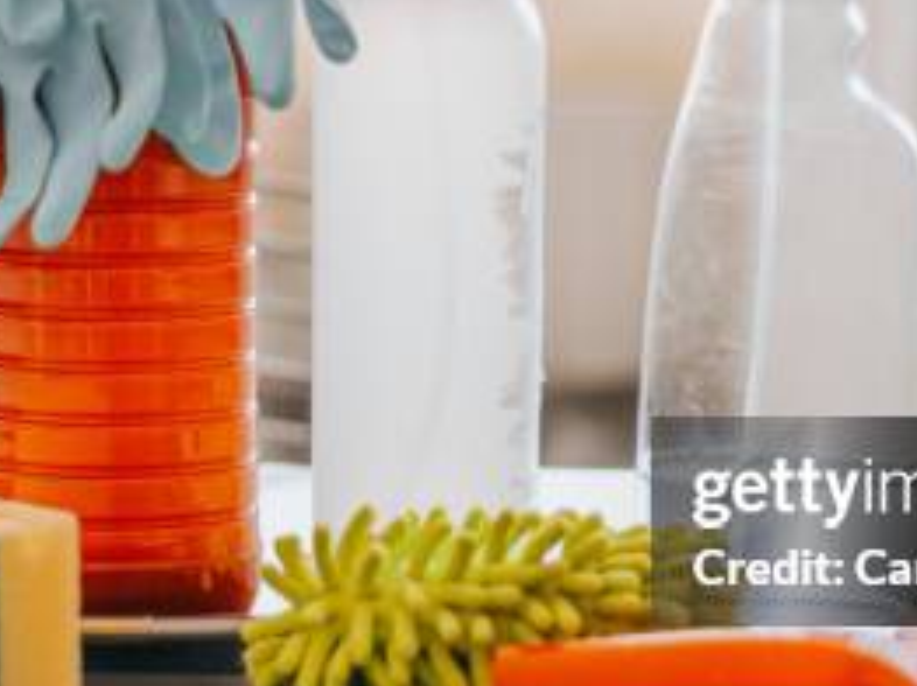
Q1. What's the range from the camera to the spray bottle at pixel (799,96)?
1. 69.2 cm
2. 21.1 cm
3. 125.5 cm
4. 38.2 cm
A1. 3.

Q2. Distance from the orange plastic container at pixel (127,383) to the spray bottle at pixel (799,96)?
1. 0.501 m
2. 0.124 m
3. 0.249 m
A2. 3.

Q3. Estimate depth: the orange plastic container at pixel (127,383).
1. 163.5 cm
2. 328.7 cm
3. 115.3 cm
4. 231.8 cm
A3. 3.

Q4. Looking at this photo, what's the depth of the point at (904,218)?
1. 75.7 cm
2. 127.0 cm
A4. 2.

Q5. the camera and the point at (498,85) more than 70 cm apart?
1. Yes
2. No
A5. 1.

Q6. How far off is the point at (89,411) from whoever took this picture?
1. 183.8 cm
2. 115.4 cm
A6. 2.

